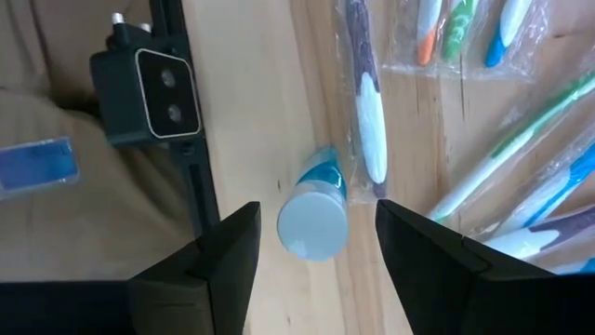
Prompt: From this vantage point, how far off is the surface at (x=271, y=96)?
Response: 0.183 m

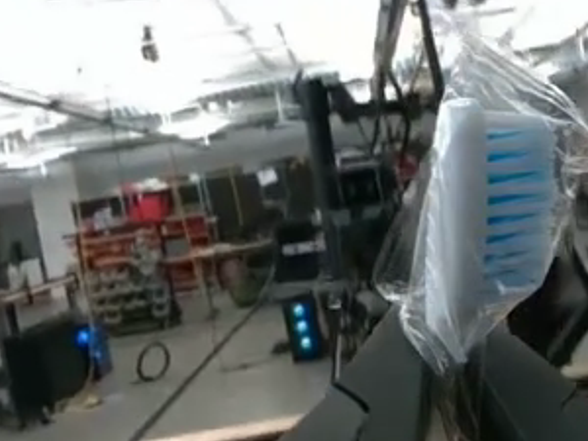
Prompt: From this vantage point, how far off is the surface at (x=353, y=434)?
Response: 0.064 m

